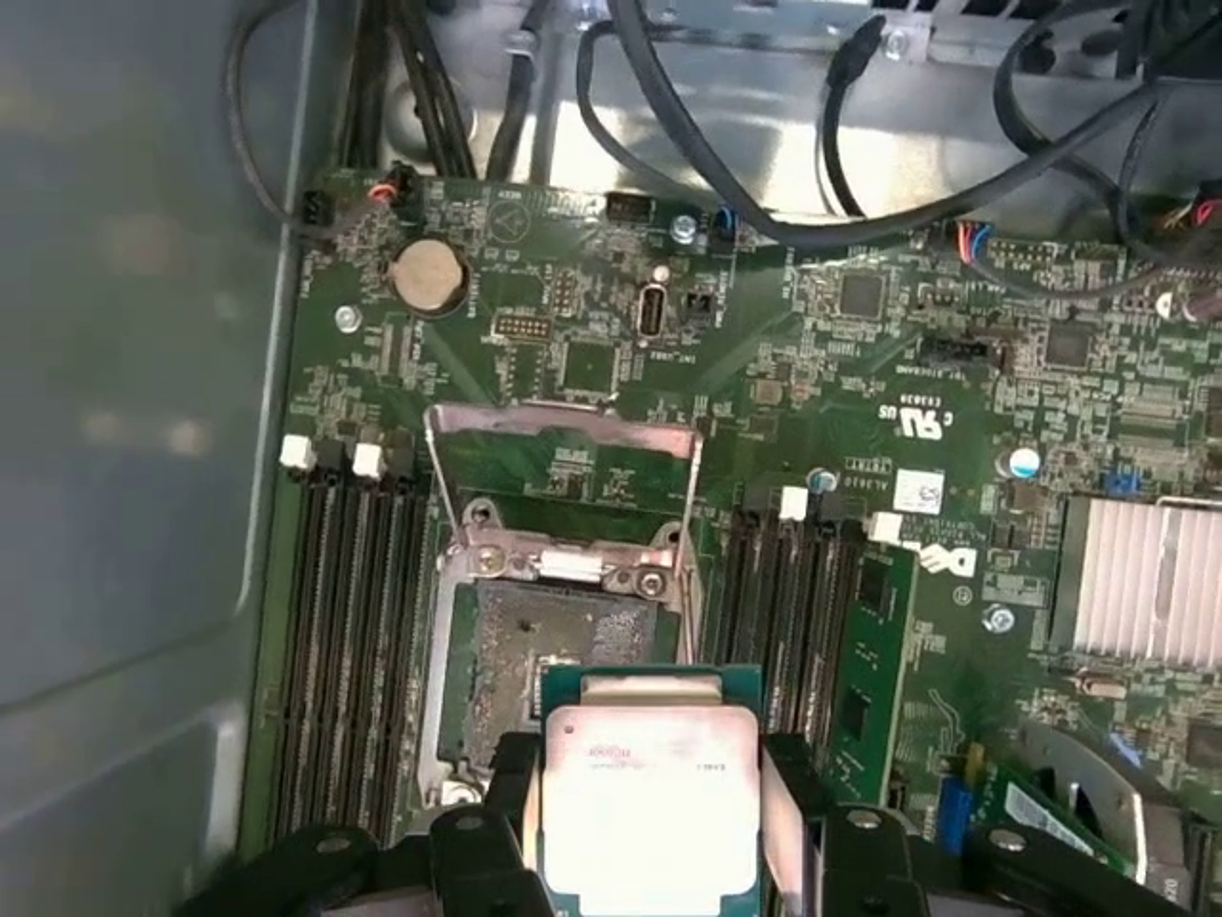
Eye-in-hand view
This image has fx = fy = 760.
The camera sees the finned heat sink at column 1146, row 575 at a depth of 20.1 cm.
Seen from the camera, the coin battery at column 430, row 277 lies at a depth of 21.5 cm.
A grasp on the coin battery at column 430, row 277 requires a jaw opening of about 2.2 cm.
